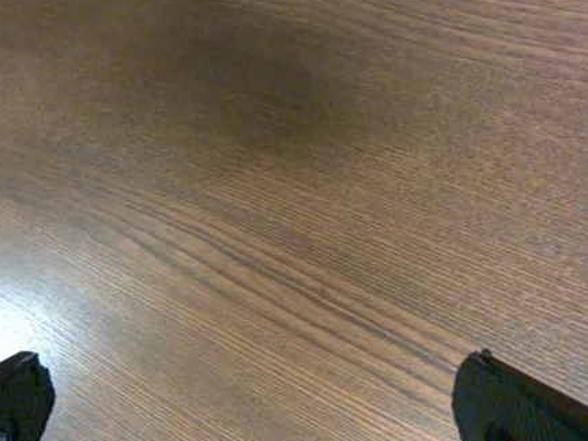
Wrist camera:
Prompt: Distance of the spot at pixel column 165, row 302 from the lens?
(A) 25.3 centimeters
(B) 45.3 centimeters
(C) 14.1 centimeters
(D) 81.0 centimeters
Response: (A)

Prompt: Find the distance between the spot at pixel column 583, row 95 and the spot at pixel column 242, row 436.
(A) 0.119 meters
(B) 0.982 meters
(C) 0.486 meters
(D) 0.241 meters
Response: (D)

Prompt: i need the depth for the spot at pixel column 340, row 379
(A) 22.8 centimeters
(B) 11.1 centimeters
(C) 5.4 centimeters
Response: (A)

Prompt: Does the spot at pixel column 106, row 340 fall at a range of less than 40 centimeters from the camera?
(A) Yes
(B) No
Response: (A)

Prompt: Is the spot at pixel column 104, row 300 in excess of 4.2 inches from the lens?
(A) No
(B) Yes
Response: (B)

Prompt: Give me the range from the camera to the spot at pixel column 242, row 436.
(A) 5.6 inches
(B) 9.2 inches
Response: (B)

